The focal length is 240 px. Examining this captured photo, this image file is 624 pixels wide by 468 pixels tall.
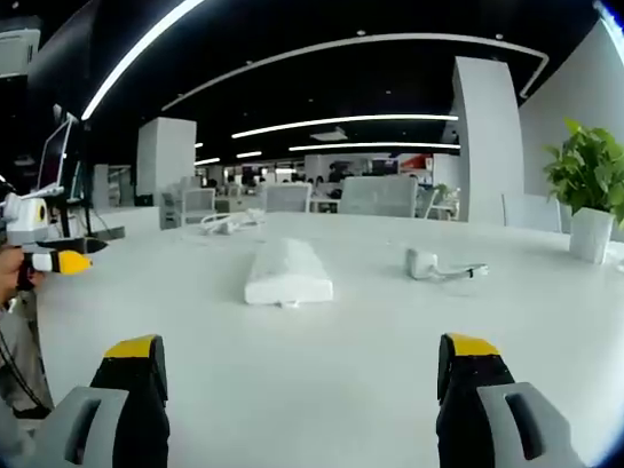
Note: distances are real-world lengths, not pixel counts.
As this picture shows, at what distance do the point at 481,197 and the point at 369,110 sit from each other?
2559 millimetres

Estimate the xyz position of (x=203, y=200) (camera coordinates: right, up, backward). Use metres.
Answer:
(-1.439, 0.444, -2.969)

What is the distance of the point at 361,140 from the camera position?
4.22 metres

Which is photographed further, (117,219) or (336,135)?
(336,135)

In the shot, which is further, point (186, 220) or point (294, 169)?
point (294, 169)

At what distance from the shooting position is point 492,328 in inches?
6.64

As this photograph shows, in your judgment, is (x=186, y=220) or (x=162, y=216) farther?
(x=162, y=216)

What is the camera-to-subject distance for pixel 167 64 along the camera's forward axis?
7.612ft

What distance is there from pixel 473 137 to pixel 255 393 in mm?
2971

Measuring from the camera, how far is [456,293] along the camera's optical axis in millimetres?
252

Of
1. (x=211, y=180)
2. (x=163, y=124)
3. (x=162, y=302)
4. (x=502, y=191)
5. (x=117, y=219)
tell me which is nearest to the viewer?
(x=162, y=302)

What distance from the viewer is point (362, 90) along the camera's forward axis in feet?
10.88

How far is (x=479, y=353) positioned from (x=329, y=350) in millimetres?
116

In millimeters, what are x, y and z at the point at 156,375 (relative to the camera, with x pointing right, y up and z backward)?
(-60, -55, -67)

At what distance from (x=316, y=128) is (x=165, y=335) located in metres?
4.69

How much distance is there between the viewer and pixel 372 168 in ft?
13.80

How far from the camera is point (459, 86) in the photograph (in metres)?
2.15

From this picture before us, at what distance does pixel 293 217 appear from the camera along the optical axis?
959 millimetres

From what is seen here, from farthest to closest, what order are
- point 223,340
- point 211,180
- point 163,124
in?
point 211,180 → point 163,124 → point 223,340

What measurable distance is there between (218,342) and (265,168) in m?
4.85

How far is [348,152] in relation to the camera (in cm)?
432.8

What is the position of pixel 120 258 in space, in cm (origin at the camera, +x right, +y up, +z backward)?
(-38.3, -4.8, -37.4)

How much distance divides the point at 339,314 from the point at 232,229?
19.12 inches
